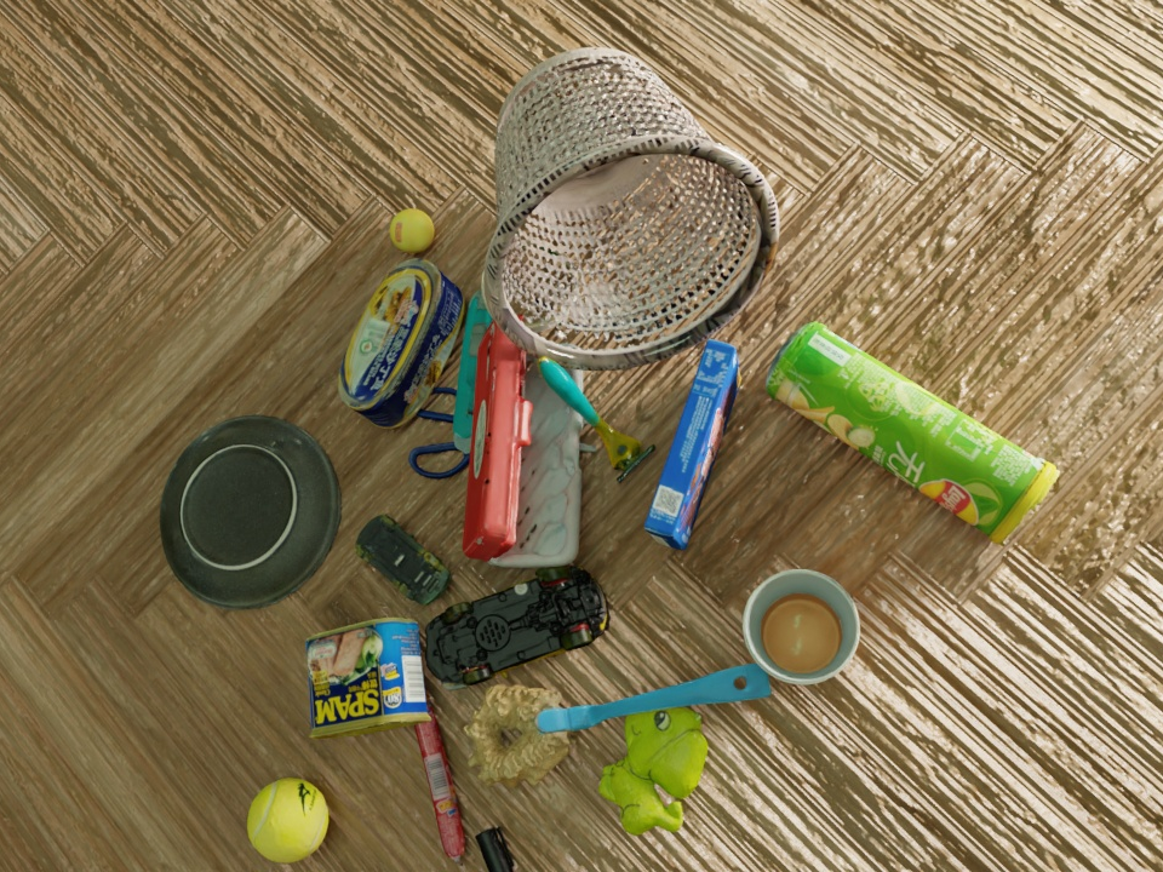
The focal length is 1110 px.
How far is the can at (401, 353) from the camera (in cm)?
97.8
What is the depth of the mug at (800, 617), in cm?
81.6
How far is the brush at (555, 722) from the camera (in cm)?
85.9
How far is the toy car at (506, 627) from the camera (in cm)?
90.8
